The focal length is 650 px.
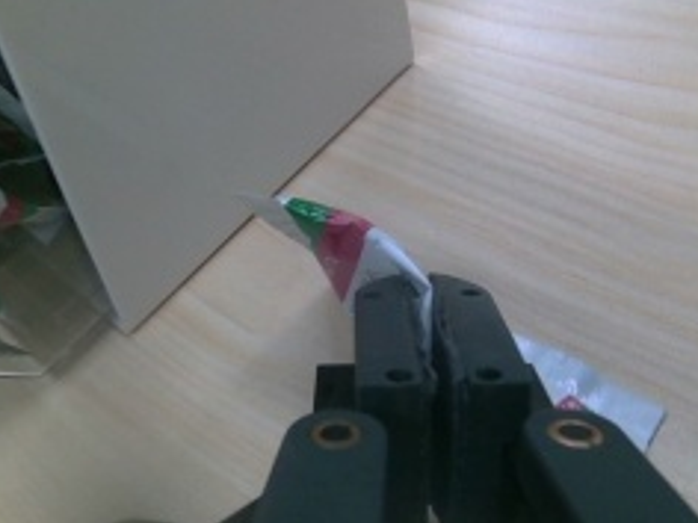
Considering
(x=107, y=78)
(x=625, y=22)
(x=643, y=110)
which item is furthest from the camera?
(x=625, y=22)

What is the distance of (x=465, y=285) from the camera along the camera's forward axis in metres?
0.112

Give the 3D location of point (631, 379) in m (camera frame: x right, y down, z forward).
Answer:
(0.060, 0.025, 0.134)

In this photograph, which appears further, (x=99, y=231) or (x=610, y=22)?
(x=610, y=22)

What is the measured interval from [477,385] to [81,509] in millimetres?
111

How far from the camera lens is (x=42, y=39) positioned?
124mm

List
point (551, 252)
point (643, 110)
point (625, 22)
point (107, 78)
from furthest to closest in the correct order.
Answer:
point (625, 22)
point (643, 110)
point (551, 252)
point (107, 78)

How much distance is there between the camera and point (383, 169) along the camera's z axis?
189mm

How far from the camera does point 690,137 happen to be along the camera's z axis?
171 mm

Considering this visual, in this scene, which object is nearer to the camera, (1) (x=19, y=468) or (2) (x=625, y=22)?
(1) (x=19, y=468)

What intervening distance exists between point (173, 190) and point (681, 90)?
0.467 ft

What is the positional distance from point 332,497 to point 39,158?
0.368ft

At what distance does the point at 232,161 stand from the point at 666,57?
0.428 feet

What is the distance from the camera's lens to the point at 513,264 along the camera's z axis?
0.522 feet

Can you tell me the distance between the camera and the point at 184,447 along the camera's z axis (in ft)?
0.488

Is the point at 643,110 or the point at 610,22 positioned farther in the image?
the point at 610,22

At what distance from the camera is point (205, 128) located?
0.529 feet

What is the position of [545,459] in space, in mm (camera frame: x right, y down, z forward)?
(20, 21, 65)

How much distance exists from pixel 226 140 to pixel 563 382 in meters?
0.101

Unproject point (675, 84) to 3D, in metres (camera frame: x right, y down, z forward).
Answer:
(0.093, -0.050, 0.183)

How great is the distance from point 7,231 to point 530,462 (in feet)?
0.418

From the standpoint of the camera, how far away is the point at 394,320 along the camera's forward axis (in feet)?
0.309

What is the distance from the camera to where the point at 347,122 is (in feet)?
0.659
